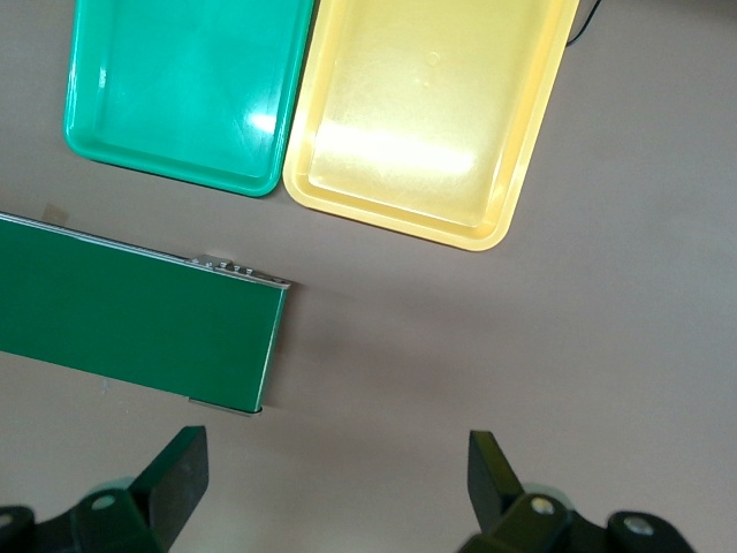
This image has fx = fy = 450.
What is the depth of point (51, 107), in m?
0.52
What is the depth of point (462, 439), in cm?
58.0
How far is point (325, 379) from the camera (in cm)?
57.0
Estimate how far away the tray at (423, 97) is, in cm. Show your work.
Physical size ≈ 26.3 cm
Edges: (306, 68), (537, 129)
Size in the image = √((537 − 306)² + (129 − 68)²) = 239 px
Depth = focal length × physical size ÷ size in the image = 450 × 26.3 ÷ 239 = 49.5 cm
